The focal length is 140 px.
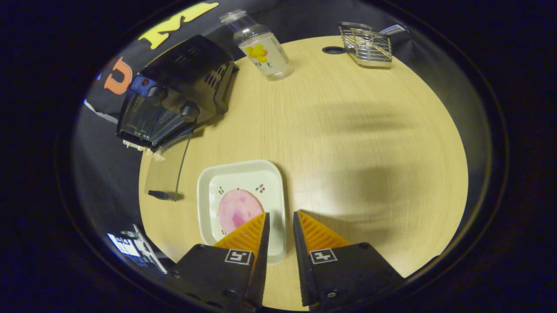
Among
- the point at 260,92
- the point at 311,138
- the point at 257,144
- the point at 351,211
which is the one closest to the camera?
the point at 351,211

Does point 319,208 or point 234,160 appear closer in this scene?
point 319,208

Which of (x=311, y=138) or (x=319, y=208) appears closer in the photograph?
(x=319, y=208)

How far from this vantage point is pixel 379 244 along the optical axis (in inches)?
3.95

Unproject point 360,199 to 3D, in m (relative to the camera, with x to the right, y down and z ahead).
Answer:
(0.085, 0.045, 0.127)

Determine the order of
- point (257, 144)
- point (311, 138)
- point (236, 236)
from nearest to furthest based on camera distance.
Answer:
point (236, 236) → point (311, 138) → point (257, 144)

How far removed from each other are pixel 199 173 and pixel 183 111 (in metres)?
0.127

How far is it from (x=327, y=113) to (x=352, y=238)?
171 millimetres

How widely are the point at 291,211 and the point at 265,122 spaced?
0.456 ft

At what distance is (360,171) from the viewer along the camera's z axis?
13.5cm

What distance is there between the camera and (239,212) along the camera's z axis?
0.164m

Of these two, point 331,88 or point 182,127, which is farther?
point 182,127

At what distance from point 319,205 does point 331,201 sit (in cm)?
1.5

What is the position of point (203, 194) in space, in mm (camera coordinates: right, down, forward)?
(-115, 56, 187)

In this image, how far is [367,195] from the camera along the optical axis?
12.5 centimetres

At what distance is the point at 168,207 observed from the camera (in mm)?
260

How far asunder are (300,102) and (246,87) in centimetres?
13.0

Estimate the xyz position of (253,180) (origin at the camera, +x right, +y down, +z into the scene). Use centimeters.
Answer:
(-3.2, 2.7, 17.5)

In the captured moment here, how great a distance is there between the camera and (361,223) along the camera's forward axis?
0.119 meters

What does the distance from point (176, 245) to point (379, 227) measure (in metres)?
0.421

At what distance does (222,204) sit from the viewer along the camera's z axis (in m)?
0.177

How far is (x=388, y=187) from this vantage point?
117 millimetres

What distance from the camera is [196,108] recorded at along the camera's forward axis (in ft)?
0.595
